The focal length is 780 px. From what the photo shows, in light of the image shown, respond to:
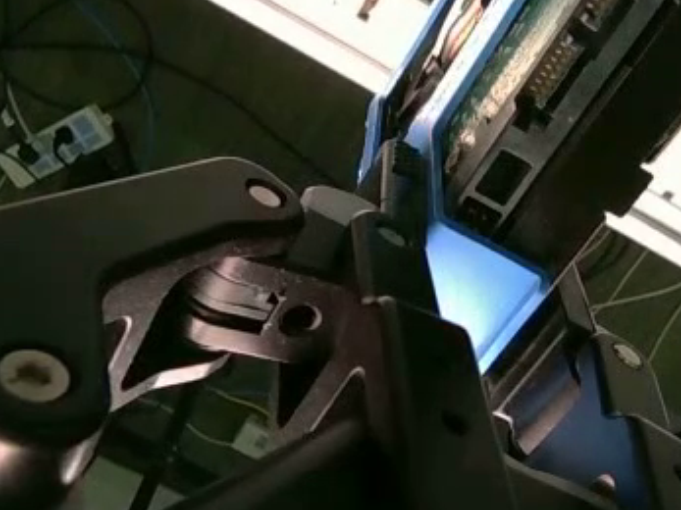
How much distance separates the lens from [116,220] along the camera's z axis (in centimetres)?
9.3

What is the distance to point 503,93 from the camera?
0.445ft

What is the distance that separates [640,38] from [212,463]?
1788mm

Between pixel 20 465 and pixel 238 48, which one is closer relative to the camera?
pixel 20 465

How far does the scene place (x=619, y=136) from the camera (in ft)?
0.405

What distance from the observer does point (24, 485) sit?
0.068m

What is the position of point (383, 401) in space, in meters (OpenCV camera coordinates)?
(0.005, 0.016, 0.085)

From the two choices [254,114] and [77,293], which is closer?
[77,293]

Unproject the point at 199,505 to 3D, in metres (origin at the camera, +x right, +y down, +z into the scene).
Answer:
(-0.013, 0.022, 0.070)

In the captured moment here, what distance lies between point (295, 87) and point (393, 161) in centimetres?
128.3

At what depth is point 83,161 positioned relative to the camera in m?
1.503

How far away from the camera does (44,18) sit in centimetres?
139.8

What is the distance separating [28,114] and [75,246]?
4.989ft

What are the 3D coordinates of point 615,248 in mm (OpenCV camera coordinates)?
(531, -13, 1467)

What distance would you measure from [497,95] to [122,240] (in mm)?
77

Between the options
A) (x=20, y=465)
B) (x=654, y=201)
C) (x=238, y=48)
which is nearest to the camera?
(x=20, y=465)

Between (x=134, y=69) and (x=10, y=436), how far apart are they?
1.439 m

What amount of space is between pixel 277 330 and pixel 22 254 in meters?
0.039

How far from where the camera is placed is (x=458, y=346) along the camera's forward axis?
96 millimetres

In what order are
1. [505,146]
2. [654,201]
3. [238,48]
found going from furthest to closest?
[238,48], [654,201], [505,146]

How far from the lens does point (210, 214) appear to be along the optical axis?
102 mm

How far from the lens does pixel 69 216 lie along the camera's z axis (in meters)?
0.090
